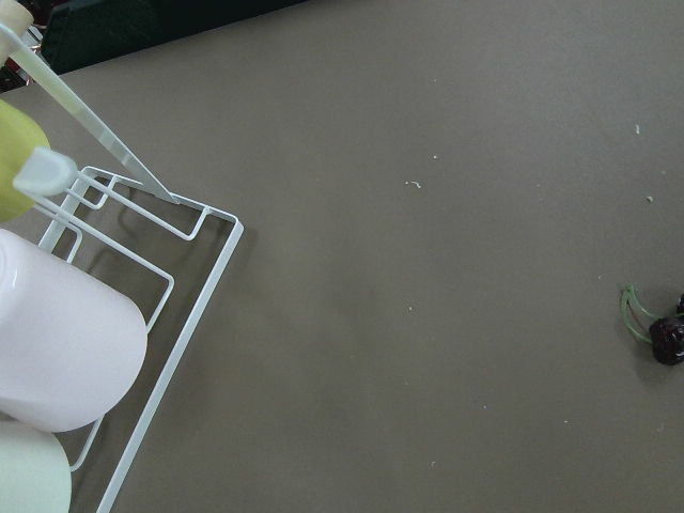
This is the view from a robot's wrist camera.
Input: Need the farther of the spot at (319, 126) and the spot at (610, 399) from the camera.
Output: The spot at (319, 126) is the more distant one.
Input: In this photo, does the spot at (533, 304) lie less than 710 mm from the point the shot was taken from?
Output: Yes
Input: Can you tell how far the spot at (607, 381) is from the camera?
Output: The camera is 307 mm from the spot at (607, 381).
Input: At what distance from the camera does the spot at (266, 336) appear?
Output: The spot at (266, 336) sits about 332 mm away.
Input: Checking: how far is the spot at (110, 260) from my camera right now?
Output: 358 mm or so.
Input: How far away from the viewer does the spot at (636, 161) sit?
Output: About 352 mm from the camera.
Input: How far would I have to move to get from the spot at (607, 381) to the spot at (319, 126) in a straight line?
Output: Approximately 265 mm.
